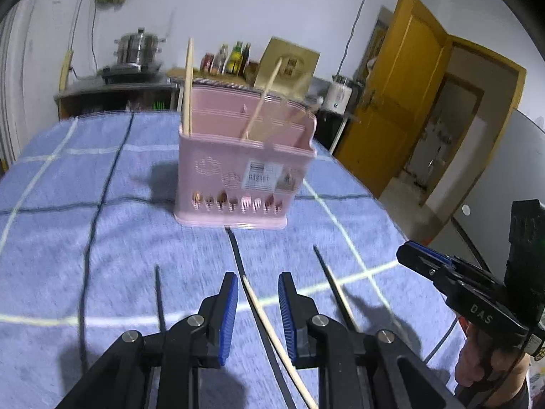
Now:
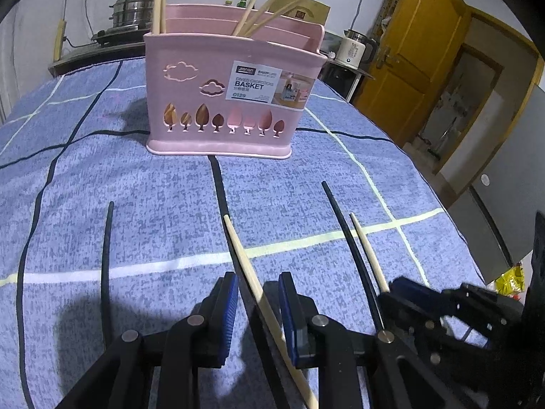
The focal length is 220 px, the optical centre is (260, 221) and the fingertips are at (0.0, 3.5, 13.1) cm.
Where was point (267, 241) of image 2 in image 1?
[272, 294]
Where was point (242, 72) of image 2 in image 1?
[253, 168]
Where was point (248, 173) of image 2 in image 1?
[256, 242]
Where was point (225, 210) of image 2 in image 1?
[242, 272]
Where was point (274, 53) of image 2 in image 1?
[278, 154]
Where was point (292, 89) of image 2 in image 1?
[290, 179]
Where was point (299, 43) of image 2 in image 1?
[296, 135]
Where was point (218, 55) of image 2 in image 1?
[237, 155]
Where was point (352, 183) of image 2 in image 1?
[333, 244]
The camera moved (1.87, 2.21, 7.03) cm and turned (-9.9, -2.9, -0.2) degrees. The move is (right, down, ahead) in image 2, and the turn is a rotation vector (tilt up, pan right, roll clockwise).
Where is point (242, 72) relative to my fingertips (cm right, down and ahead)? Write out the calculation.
In image 1: (253, 168)
Lens distortion: too large to triangulate
Depth ≈ 13.7 cm
Right of the camera ≈ -1.4 cm
Down from the camera ≈ -11.2 cm
From the fingertips = (right, down, depth) - fingertips = (-1.4, -11.2, 13.7) - (0.0, 3.5, 13.1) = (-1.4, -14.7, 0.6) cm
If I closed now, would that point be between the fingertips? no
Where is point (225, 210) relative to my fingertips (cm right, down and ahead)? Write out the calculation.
In image 1: (242, 272)
Lens distortion: small
Without the rotation = (242, 272) rotated by (9.9, 2.9, 0.2) degrees = (253, 233)
Shift in x = 253 - 225 = 28 px
Pixels from centre = 253 - 260 = -7 px
Depth = (focal length * move right - pixels from centre * move ahead) / shift = (220 * 1.87 - (-7) * 7.03) / 28 = (411.4 - (-49.21)) / 28 = 460.61 / 28 = 16.5 cm
Right of the camera = (x - centre x) * depth / focal length = (225 - 260) * 16.5 / 220 = -2.6 cm
Down from the camera = (y - centre y) * depth / focal length = (210 - 221) * 16.5 / 220 = -0.8 cm
From the fingertips = (right, down, depth) - fingertips = (-2.6, -0.8, 16.5) - (0.0, 3.5, 13.1) = (-2.6, -4.3, 3.4) cm
If I closed now, would that point be between the fingertips? no
